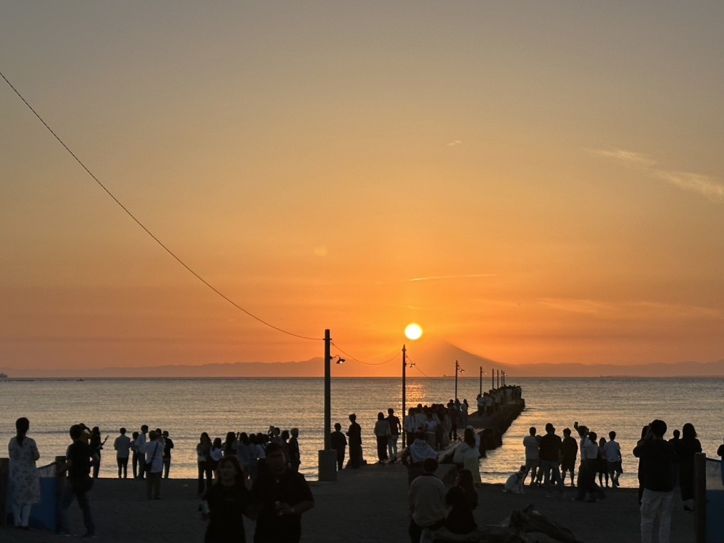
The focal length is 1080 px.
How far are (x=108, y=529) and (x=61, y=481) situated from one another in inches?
53.3

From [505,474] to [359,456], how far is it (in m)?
13.6

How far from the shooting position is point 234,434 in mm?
24423

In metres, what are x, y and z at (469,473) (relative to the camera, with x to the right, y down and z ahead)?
(1.56, 2.93, 15.70)

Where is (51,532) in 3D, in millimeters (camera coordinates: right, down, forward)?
(-5144, 4324, 17869)

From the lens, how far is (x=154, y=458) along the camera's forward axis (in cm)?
2520

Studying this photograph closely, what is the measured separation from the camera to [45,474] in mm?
18453

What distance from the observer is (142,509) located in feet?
74.5

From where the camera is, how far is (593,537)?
18.2 meters

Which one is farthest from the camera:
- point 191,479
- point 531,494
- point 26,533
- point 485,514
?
point 191,479

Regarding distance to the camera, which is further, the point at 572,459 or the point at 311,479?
the point at 311,479

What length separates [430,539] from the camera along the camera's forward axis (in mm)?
15425

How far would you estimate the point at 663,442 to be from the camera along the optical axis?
15.0 meters

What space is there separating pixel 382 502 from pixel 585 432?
592 centimetres

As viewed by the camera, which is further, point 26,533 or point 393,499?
point 393,499

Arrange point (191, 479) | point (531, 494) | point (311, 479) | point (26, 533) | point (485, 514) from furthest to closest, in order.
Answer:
1. point (311, 479)
2. point (191, 479)
3. point (531, 494)
4. point (485, 514)
5. point (26, 533)

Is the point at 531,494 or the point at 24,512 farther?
the point at 531,494

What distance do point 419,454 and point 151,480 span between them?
7035 mm

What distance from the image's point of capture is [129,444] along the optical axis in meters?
33.7

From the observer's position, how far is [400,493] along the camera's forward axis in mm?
26288

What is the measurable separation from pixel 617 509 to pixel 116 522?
1040 centimetres

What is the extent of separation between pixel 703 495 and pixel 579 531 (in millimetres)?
2923

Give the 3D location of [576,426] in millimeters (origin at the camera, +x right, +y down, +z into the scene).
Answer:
(5678, 4119, 28631)
